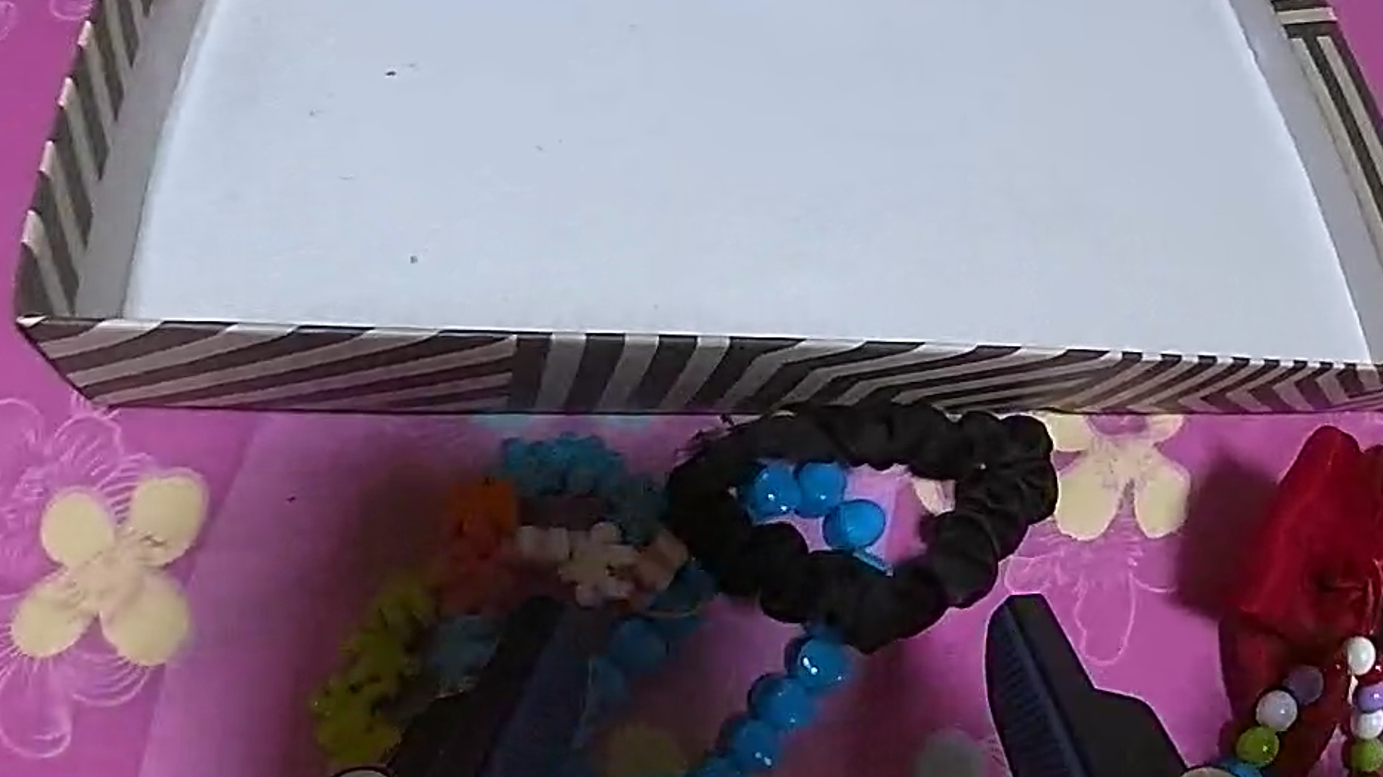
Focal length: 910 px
Which way would a fan aimed from the black scrunchie at the red bow push the air, left or right as seen by the camera? Right.
If a person has spotted the red bow, is looking rightward in the picture the right advice for finding the black scrunchie? No.
